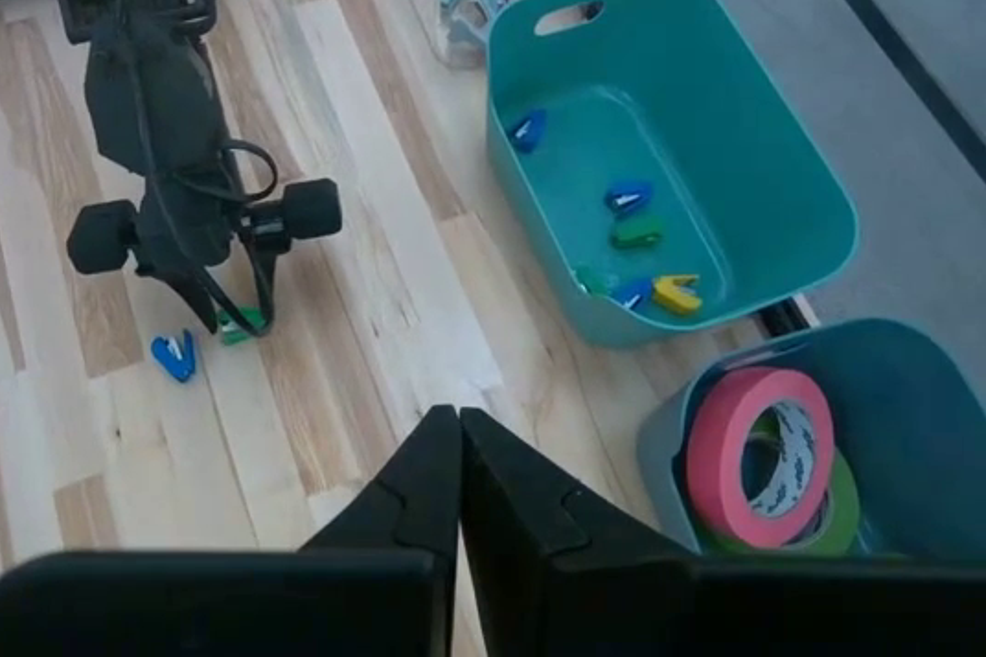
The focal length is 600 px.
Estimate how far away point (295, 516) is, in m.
0.444
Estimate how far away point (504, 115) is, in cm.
53.9
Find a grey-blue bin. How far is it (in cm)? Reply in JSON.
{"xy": [905, 407], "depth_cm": 39.7}
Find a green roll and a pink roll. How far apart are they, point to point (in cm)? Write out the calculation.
Green roll: pixel (828, 536), depth ~ 42.2 cm
Pink roll: pixel (766, 519), depth ~ 39.8 cm
Offset in the image plane ~ 6.3 cm
Depth offset = 42.2 - 39.8 = 2.4 cm
Total distance = sqrt(offset in the image plane**2 + depth offset**2) = sqrt(6.3**2 + 2.4**2) = 6.7 cm
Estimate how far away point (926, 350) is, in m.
0.375
